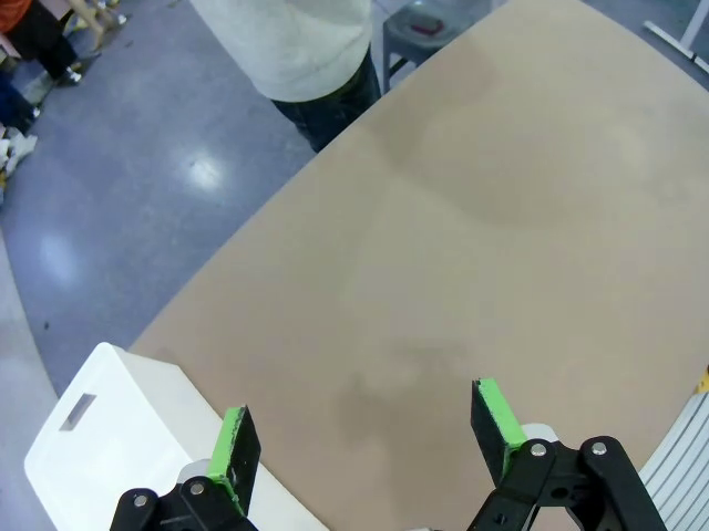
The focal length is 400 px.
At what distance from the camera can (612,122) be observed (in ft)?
1.546

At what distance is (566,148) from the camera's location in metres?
0.473

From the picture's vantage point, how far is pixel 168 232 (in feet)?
5.192

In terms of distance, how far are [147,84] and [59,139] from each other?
2.410 feet

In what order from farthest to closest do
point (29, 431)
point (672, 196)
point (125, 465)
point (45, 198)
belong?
point (45, 198) → point (29, 431) → point (672, 196) → point (125, 465)

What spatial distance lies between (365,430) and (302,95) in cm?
51.1

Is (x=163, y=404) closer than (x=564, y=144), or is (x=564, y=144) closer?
(x=163, y=404)

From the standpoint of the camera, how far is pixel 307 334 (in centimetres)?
46.8

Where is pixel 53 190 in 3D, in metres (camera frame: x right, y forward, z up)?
(-1.793, 1.793, 0.553)

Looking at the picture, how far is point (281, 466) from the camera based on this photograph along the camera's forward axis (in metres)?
0.434

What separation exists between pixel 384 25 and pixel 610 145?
1005 mm

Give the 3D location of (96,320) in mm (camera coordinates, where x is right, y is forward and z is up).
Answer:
(-1210, 1545, -156)

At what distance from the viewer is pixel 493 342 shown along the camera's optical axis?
43.4cm

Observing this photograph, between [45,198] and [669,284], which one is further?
[45,198]

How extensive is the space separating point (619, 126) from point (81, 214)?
221.5 centimetres

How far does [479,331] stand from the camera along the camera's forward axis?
0.439 metres

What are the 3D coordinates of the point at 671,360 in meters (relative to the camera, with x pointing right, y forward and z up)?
(0.386, 0.389, -0.092)

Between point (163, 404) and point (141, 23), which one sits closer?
point (163, 404)

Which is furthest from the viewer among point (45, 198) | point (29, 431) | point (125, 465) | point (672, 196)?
point (45, 198)

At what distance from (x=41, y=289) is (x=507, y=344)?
2232mm

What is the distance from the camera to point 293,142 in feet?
5.196

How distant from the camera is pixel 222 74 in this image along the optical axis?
175.4cm

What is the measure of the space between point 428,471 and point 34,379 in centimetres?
203.1
